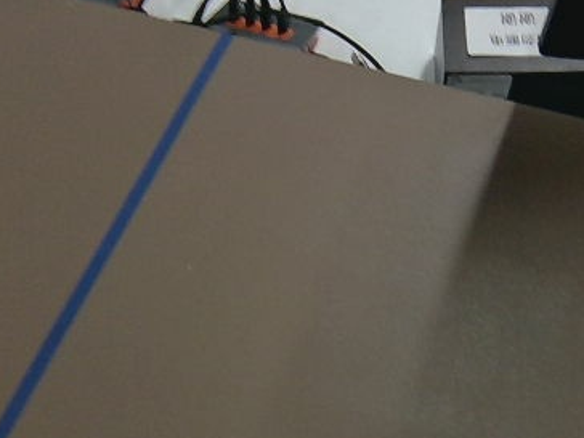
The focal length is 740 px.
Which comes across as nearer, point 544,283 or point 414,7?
point 544,283

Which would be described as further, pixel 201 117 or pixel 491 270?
pixel 201 117

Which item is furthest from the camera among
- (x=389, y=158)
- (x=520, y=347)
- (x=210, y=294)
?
(x=389, y=158)

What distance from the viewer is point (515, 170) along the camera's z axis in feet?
1.550

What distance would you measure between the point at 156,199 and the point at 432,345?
7.82 inches

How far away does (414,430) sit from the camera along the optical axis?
399 millimetres

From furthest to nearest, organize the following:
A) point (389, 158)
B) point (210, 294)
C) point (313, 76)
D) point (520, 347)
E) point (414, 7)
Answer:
point (414, 7), point (313, 76), point (389, 158), point (210, 294), point (520, 347)

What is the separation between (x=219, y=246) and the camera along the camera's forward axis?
1.528ft

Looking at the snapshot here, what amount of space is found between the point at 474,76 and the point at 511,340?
0.233m

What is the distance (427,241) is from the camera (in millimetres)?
454

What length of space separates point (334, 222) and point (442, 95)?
0.122 metres

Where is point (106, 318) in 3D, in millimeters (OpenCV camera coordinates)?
(-110, 60, 449)

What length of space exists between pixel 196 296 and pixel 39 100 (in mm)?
189

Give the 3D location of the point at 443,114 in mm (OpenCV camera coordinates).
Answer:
(102, -70, 498)

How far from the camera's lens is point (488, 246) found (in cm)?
44.9

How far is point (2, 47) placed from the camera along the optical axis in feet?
1.828

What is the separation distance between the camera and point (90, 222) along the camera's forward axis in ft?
1.581

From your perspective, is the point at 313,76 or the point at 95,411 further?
the point at 313,76

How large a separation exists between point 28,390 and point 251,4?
0.366 meters

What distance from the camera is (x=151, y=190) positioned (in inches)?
19.27

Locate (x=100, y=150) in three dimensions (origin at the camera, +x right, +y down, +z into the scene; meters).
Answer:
(-0.126, -0.045, 0.508)

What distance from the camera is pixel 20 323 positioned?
45.3 centimetres

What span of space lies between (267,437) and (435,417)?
9.5 cm
